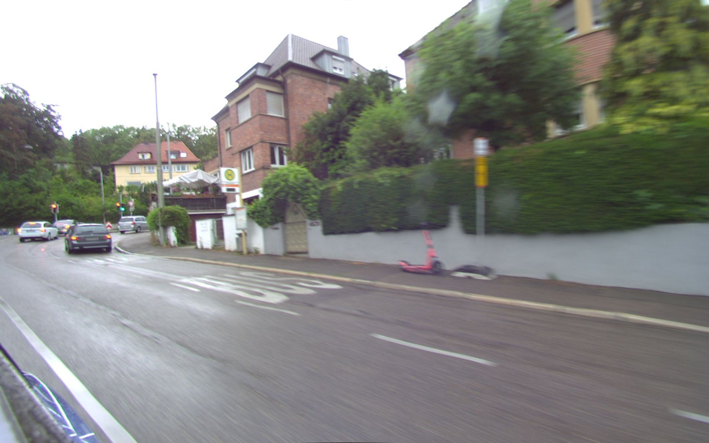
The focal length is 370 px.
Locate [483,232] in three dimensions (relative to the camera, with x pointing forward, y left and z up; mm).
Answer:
(8469, -3082, -267)

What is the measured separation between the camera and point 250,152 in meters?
20.9

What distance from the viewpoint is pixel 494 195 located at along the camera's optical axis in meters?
8.15

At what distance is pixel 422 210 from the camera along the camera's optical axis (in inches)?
370

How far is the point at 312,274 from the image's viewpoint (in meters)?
9.58

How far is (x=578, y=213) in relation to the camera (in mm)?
7117

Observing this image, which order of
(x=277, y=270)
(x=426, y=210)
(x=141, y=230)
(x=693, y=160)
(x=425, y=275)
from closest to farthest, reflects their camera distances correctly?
(x=693, y=160)
(x=425, y=275)
(x=426, y=210)
(x=277, y=270)
(x=141, y=230)

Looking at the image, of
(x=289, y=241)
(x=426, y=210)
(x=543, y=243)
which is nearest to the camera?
(x=543, y=243)

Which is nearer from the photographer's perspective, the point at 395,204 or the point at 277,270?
the point at 395,204

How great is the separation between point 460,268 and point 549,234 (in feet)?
6.60

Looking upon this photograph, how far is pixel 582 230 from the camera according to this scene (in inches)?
282

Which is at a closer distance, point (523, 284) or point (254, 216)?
point (523, 284)

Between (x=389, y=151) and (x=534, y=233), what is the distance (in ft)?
17.6

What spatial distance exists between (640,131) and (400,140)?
5.92 metres

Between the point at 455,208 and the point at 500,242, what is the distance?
1.30m

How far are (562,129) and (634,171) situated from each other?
3.62 m

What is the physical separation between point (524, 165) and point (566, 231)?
1.55 metres

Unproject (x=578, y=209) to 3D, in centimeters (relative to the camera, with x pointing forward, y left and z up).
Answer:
(710, -443, 20)

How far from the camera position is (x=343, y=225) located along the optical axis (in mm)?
11163

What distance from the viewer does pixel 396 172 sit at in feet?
33.0

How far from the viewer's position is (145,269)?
11.8m

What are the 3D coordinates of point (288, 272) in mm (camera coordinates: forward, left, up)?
(10116, 1673, -1400)

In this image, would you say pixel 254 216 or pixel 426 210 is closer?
pixel 426 210
